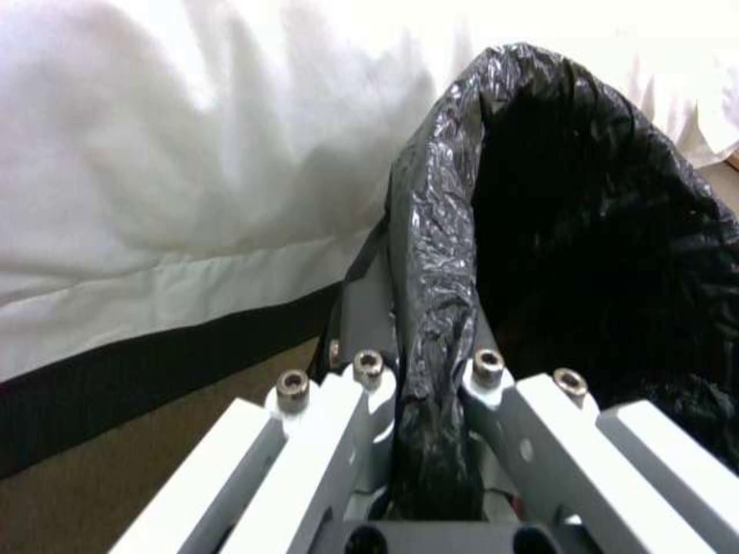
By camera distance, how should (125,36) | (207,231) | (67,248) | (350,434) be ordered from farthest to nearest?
(207,231)
(67,248)
(125,36)
(350,434)

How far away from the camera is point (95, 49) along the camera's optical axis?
9.4 cm

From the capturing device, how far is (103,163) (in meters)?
0.110

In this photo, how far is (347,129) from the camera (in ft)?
0.523

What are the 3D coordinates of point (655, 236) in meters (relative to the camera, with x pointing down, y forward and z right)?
(-0.014, 0.188, 0.146)

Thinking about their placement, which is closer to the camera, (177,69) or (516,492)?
(516,492)

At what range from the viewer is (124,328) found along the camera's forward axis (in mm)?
173

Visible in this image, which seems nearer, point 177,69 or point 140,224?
point 177,69

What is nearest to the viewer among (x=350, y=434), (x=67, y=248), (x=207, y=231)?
(x=350, y=434)

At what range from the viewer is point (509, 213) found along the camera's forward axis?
19.4cm

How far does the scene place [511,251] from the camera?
20.7 cm

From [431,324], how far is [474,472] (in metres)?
0.028

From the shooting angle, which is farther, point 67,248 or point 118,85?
point 67,248

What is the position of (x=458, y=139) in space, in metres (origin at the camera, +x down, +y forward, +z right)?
(-0.034, 0.127, 0.031)

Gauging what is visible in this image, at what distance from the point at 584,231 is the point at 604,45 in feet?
0.606

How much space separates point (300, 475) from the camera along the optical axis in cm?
6.6

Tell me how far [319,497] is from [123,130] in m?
0.096

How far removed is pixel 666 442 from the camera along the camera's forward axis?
0.070 metres

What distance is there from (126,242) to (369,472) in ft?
0.367

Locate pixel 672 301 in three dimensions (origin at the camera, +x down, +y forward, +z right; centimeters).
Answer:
(1.0, 18.7, 15.4)

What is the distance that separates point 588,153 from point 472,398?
138 millimetres

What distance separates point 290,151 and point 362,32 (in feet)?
0.142

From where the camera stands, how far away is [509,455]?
82 mm
